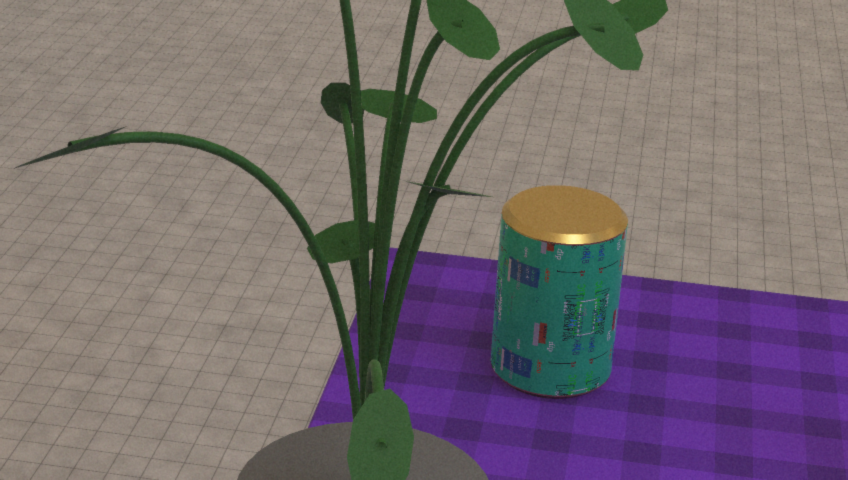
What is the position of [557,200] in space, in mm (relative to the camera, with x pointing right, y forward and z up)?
(79, 986, 23)

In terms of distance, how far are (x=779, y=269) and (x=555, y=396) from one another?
214.2cm

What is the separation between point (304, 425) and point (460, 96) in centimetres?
138.2

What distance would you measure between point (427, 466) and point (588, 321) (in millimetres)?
248

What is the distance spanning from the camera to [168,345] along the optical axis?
2.71 metres

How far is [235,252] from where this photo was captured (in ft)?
9.89

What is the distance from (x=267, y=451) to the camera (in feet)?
2.47

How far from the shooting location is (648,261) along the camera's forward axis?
3.06 metres

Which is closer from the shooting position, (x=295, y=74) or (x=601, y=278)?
(x=601, y=278)

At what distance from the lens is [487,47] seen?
0.62 m

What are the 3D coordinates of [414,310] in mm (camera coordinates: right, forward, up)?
(-6, 1084, -46)

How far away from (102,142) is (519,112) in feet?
10.27

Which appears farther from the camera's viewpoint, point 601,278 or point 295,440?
point 601,278

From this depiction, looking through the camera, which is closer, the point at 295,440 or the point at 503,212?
the point at 295,440

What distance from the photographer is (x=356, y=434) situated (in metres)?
0.54

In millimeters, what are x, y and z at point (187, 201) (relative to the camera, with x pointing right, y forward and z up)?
(-453, 3194, 74)

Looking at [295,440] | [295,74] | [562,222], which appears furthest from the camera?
[295,74]

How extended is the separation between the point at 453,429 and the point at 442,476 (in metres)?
0.22

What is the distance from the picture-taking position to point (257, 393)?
2.60m

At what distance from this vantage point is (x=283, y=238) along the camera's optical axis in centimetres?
307.3

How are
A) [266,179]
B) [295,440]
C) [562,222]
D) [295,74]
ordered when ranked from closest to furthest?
1. [266,179]
2. [295,440]
3. [562,222]
4. [295,74]

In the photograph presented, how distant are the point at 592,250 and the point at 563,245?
0.058ft

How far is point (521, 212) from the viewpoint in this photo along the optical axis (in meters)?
0.97
